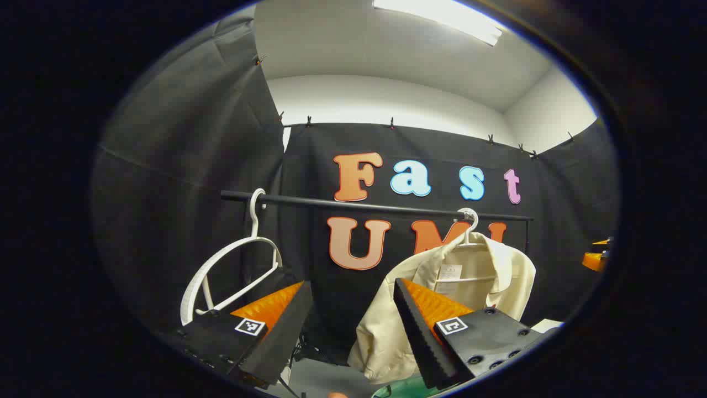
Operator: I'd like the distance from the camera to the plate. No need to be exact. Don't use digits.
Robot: Not visible
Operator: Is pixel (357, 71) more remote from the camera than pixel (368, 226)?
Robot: Yes
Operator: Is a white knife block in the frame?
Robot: No
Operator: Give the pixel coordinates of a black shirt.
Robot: Not in view
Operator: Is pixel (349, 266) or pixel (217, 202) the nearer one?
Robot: Pixel (217, 202)
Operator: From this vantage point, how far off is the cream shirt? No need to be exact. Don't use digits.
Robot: Three hundred thirty millimetres
